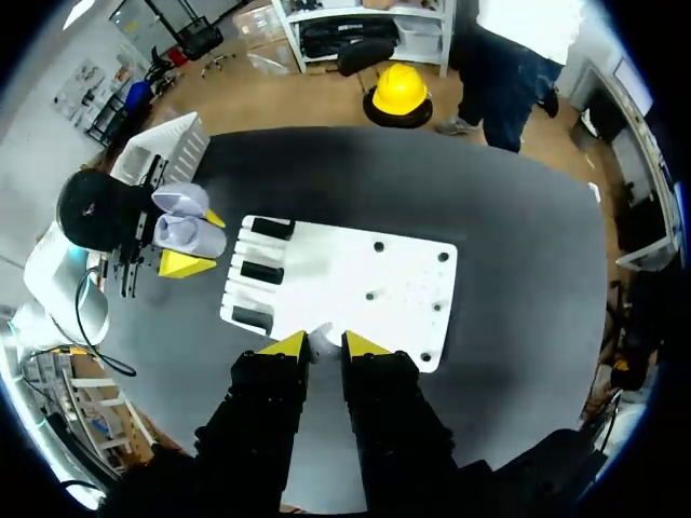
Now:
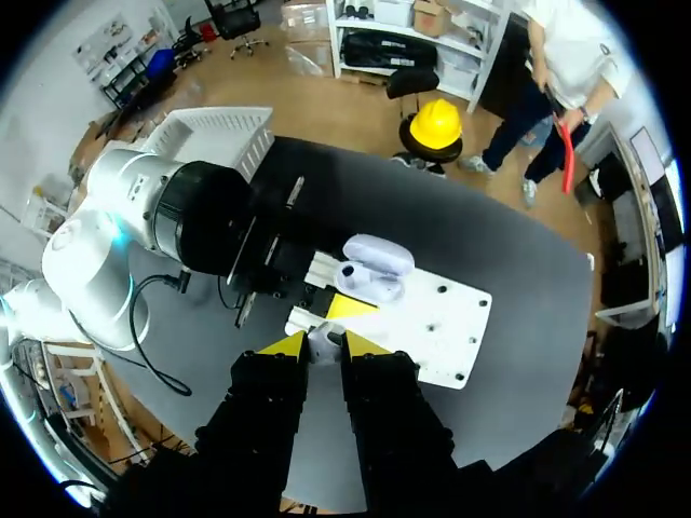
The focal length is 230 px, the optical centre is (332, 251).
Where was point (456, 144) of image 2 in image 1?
[424, 105]
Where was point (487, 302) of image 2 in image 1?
[449, 255]
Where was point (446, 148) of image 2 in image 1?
[414, 111]
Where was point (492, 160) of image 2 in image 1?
[470, 115]
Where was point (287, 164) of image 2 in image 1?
[220, 158]
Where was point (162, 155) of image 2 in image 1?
[129, 180]
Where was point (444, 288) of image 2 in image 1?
[380, 245]
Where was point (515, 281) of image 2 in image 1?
[490, 224]
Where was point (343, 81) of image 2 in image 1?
[310, 74]
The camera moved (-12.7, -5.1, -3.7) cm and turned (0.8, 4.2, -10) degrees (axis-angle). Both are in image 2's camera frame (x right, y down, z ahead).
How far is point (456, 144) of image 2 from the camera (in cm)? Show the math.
Match in image 1: (424, 105)
Lens distortion: too large to triangulate
Estimated depth ≈ 85.4 cm
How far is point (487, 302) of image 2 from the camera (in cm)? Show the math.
Match in image 1: (449, 255)
Lens distortion: too large to triangulate
Estimated depth ≈ 30.1 cm
